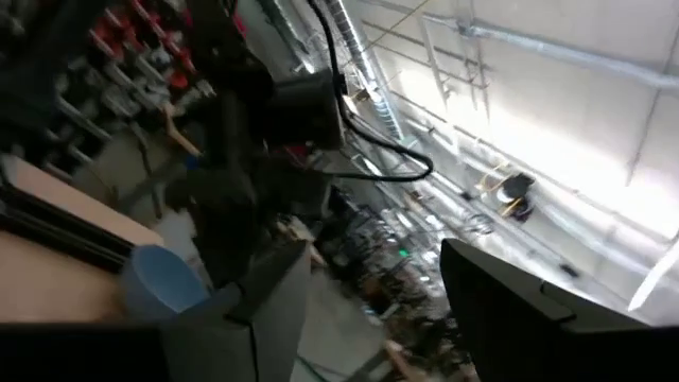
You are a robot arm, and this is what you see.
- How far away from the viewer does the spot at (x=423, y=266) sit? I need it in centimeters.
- Depth: 504.8cm.
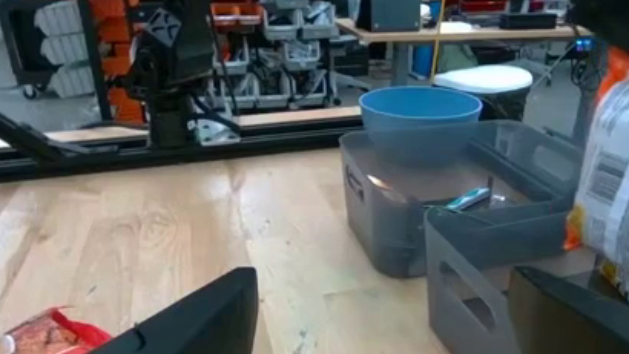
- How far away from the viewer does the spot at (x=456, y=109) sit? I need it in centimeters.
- Depth: 62.9cm.
